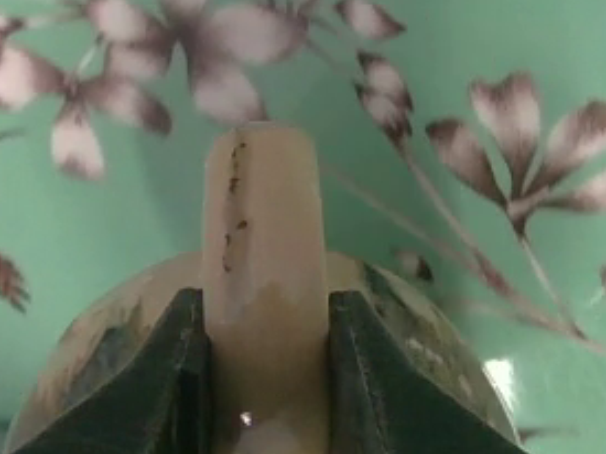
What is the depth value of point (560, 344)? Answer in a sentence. From the lens, point (560, 344) is about 224 mm away.
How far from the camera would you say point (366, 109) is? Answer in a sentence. From the look of it, point (366, 109) is 213 mm from the camera.
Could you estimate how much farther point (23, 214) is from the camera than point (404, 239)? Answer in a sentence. The front-to-back separation from point (404, 239) back to point (23, 214) is 50 mm.
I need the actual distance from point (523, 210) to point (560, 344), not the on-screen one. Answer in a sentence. As the crow flies, point (523, 210) to point (560, 344) is 36 mm.
